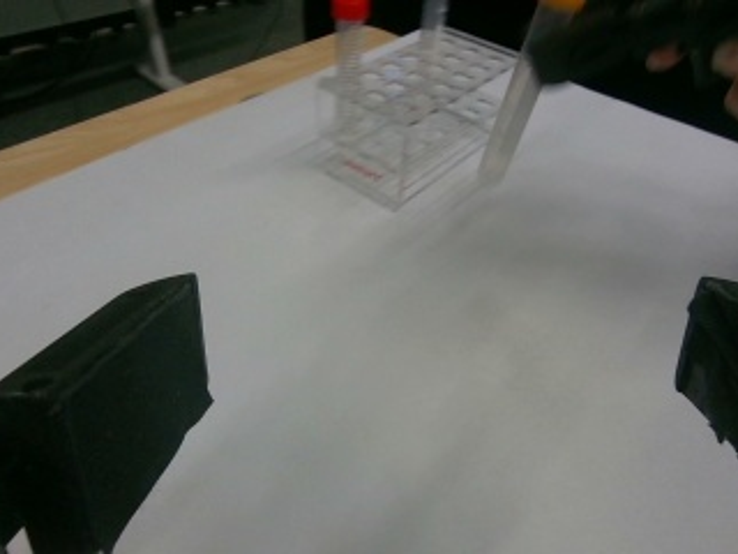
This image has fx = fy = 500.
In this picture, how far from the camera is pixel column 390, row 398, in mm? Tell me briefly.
Pixel column 390, row 398 lies at roughly 259mm from the camera.

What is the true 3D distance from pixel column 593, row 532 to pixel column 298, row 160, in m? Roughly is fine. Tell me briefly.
The distance of pixel column 593, row 532 from pixel column 298, row 160 is about 0.32m.

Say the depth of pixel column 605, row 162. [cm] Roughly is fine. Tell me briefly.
Pixel column 605, row 162 appears at a camera distance of 43cm.

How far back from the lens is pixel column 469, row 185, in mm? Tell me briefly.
The z-distance from the camera to pixel column 469, row 185 is 394mm.

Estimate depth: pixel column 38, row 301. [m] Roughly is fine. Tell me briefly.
The camera is separated from pixel column 38, row 301 by 0.29m.

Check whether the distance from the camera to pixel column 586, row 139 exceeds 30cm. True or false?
True.

